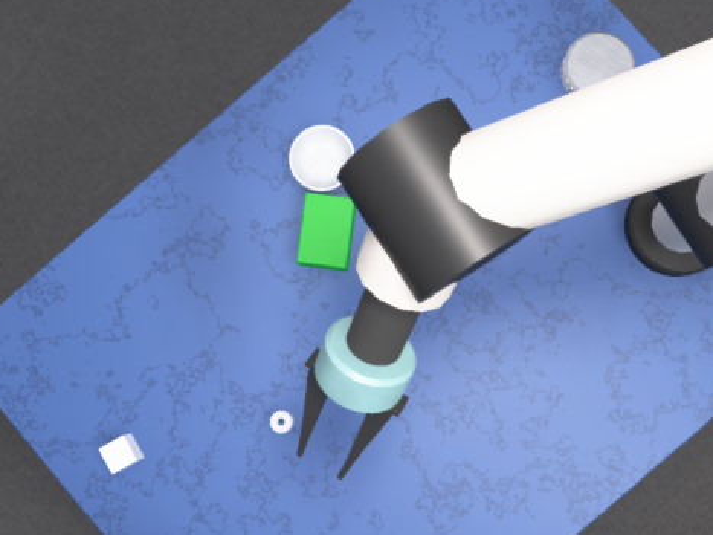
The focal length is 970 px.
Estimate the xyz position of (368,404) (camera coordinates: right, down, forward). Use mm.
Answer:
(10, 107, 752)

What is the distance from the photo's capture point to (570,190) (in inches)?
23.39

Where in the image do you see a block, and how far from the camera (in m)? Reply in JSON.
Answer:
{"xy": [325, 231], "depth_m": 1.183}

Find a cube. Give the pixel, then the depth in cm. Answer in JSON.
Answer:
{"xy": [121, 453], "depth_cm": 117.4}

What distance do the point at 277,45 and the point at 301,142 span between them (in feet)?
3.13

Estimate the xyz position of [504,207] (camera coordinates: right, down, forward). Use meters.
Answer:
(0.094, -0.038, 0.614)

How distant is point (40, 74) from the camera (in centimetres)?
213.7

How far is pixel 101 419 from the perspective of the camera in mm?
1215

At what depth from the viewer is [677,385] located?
117.5cm

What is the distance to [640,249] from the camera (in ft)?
3.81

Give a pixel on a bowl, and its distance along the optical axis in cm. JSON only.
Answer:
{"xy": [319, 156], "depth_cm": 122.6}

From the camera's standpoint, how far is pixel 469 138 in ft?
2.07

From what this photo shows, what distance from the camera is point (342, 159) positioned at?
1222 millimetres

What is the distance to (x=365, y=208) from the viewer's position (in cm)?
65.3

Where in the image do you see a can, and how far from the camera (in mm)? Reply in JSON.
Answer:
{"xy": [594, 60], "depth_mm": 1185}
